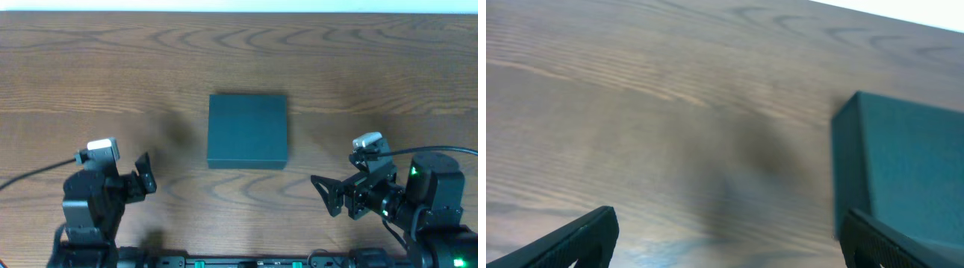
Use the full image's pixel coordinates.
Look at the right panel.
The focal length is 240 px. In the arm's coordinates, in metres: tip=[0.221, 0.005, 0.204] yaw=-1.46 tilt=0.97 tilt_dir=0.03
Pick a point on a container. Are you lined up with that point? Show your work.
Container: at (912, 171)
Spot straight below the gripper: (701, 251)
Offset right in the image ≈ 0.224 m
Offset up in the image ≈ 0.080 m
Image right, in the arm's axes = (cos(yaw), sin(yaw)) = (cos(-1.46), sin(-1.46)) = (0.111, -0.994)
Image up, in the arm's axes = (-sin(yaw), cos(yaw)) = (0.994, 0.111)
Move = offset right × image right + offset up × image up = 0.224 × (0.111, -0.994) + 0.080 × (0.994, 0.111) = (0.104, -0.214) m
New position = tip + move = (0.221, 0.005) + (0.104, -0.214) = (0.325, -0.209) m
Length of the move = √(0.104² + (-0.214)²) = 0.238 m
Lined up (within 0.02 m)? 0.238 ≥ 0.02, so no
